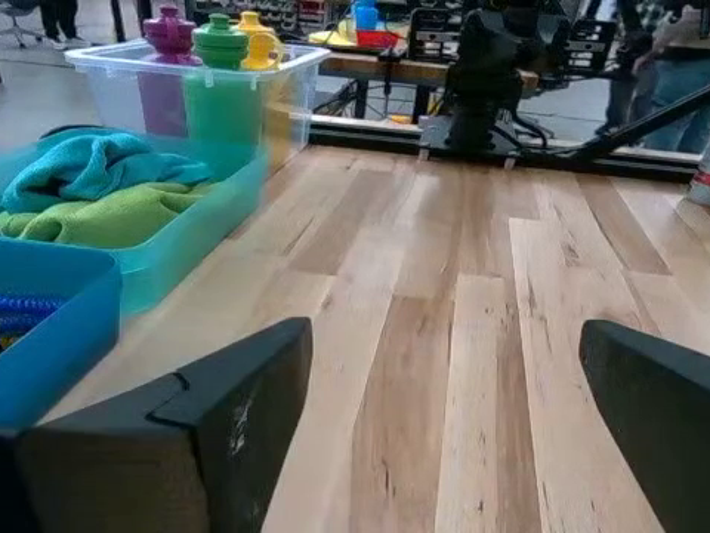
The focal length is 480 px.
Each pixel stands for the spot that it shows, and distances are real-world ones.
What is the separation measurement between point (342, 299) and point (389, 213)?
183mm

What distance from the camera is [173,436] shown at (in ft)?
0.19

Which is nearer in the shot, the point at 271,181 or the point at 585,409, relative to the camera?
the point at 585,409

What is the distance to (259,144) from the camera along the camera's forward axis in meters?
0.59

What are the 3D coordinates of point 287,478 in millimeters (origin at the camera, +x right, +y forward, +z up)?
(-37, 274, -120)

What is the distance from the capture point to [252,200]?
0.54 m

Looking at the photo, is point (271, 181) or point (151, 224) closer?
point (151, 224)

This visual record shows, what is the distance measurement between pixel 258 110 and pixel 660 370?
54.7 cm

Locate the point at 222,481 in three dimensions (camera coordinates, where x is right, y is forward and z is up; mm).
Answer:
(-18, 68, -30)

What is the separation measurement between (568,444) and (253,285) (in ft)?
0.92

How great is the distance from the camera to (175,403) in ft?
0.22

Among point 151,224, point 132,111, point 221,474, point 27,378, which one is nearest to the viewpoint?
point 221,474

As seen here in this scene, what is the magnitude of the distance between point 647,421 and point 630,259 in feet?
1.61

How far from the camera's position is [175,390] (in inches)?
2.75

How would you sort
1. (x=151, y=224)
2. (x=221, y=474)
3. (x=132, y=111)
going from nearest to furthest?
(x=221, y=474) → (x=151, y=224) → (x=132, y=111)

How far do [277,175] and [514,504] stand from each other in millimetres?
496

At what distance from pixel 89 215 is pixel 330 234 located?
219 mm

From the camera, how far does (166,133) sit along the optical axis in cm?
60.8

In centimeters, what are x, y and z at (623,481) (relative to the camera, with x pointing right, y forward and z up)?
(16.2, 27.4, -13.0)

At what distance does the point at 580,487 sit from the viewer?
27.2 cm

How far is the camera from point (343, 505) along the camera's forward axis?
0.856 feet

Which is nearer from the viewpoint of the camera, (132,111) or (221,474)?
(221,474)

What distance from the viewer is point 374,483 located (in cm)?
27.3
